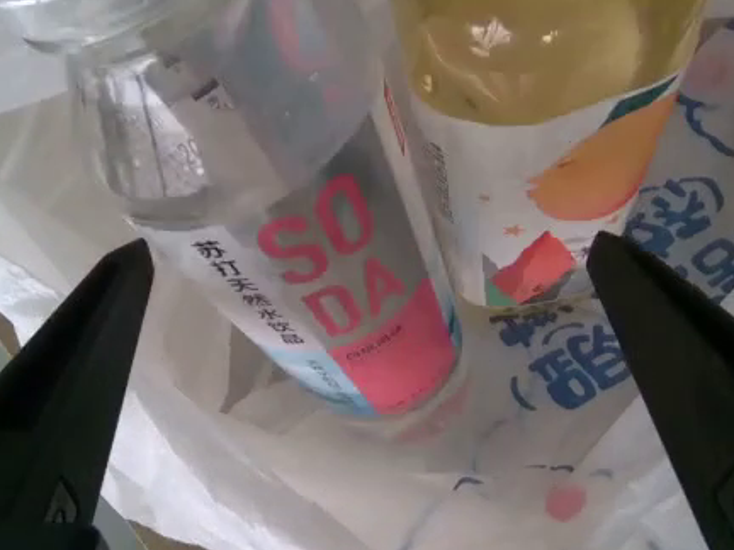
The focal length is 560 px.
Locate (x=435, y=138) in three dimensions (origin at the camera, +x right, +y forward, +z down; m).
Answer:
(0.016, 0.138, -0.033)

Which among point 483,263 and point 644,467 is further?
point 483,263

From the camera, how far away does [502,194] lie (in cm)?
14.6

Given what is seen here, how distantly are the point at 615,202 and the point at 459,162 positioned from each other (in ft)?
0.163

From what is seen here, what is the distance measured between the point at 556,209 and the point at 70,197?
14.3 centimetres

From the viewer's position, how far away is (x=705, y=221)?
21.7 centimetres

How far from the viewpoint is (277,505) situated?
0.430 feet

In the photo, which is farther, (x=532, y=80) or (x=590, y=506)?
(x=590, y=506)

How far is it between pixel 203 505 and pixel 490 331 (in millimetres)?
132

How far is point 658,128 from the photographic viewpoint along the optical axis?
13.7 cm

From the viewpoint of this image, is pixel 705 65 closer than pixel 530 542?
No

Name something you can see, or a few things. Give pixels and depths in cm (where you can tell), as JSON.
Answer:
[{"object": "yellow drink bottle", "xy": [549, 133], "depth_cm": 12.2}, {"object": "clear soda bottle", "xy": [291, 235]}]

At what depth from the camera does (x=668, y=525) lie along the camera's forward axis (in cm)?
14.3

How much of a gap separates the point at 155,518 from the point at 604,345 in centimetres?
16.4

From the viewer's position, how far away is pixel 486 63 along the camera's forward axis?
0.371 feet

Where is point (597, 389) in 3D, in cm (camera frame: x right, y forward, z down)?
(8.1, 20.2, 4.1)

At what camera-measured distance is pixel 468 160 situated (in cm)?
13.6

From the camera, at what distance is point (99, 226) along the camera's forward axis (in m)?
0.175
